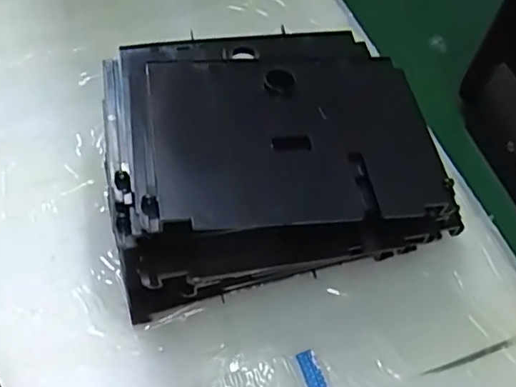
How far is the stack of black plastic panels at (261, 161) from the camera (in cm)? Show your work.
Edge pixels: (107, 204), (424, 120)
Real size ~ 22.0 cm
Size in pixels = sqrt((424 - 107)**2 + (204 - 120)**2) = 328 px
Focal length ~ 560 px
Depth = focal length * real size / size in pixels = 560 * 22.0 / 328 = 37.6 cm
